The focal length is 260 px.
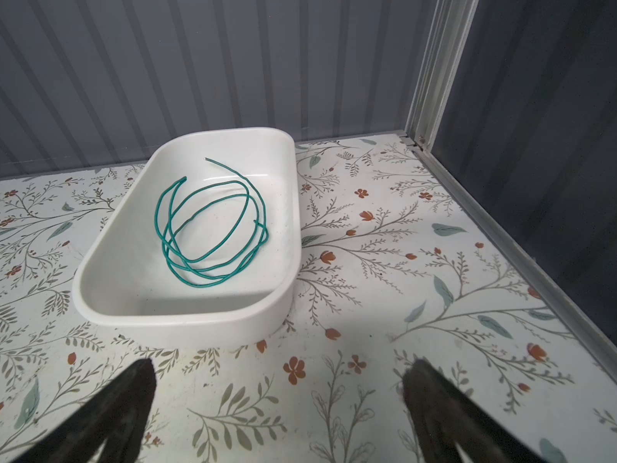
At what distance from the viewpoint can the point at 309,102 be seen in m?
0.427

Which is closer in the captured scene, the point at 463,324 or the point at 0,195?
the point at 463,324

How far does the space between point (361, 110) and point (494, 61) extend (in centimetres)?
17.7

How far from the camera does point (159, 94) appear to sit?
0.375 m

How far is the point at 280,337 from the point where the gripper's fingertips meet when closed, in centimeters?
11.9

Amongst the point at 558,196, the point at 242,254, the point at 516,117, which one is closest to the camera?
the point at 242,254

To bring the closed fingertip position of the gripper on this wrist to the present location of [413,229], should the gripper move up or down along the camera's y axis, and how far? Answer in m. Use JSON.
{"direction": "up", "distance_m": 0.051}

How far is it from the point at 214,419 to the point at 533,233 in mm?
361

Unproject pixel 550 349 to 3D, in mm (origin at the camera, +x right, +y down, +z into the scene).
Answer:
(173, 80, 210)

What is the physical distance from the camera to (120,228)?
21.1 cm

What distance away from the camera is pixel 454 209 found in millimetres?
313

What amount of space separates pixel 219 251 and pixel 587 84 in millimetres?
362

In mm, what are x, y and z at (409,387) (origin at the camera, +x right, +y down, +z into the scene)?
(35, 51, 97)

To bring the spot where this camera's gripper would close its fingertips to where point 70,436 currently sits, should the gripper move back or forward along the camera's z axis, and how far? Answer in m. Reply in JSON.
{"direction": "back", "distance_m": 0.038}

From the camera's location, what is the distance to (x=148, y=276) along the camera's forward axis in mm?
234

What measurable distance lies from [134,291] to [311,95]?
0.364 m

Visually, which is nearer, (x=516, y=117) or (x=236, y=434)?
(x=236, y=434)

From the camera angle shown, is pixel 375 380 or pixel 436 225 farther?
pixel 436 225

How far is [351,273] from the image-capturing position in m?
0.252

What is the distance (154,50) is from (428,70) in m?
0.406

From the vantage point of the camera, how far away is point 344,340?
8.24 inches

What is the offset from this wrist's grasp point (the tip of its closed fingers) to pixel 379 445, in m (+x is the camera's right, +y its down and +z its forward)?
(0.054, 0.074, 0.072)

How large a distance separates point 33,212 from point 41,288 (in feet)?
0.499

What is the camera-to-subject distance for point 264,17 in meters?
0.341

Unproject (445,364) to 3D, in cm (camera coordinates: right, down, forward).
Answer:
(9.7, 8.9, 20.0)

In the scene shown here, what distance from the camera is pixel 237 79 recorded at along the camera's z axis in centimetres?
38.3

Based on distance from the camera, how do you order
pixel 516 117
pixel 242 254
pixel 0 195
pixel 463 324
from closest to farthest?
pixel 463 324 → pixel 242 254 → pixel 516 117 → pixel 0 195
